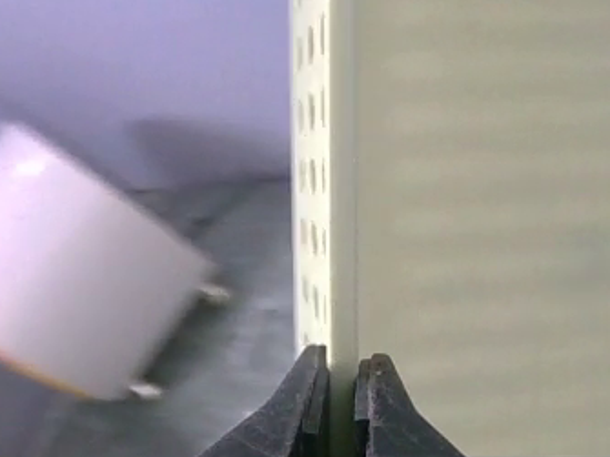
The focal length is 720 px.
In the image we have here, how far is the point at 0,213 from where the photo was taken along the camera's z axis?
0.630m

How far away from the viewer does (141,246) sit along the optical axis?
0.660 meters

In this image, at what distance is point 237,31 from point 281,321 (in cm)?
27.2

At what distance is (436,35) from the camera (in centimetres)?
21.1

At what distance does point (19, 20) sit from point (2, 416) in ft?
1.455

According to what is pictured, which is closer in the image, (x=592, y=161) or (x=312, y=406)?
(x=312, y=406)

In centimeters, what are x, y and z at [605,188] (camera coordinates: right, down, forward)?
(9.7, -1.3, 22.2)

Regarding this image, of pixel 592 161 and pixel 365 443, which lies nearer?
pixel 365 443

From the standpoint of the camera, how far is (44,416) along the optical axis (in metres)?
0.850

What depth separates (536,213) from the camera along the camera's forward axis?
0.219 meters

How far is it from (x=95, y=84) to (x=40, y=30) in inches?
3.13

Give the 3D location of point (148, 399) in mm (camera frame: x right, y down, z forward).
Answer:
(-163, 181, 762)

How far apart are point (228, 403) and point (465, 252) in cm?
52.1

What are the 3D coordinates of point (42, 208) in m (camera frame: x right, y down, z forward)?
(-0.219, -0.016, 0.629)

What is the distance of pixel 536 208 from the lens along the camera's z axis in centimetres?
21.9

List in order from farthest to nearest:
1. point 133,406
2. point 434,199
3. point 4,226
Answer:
point 133,406, point 4,226, point 434,199

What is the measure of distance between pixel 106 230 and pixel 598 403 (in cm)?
49.7

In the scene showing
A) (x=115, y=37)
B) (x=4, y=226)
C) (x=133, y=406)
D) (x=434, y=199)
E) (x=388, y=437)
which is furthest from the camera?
(x=133, y=406)

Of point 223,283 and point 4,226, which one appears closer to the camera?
point 4,226

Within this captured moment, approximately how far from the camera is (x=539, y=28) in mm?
215

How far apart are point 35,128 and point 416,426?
0.888m

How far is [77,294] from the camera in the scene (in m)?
0.639

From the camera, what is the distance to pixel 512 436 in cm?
22.4
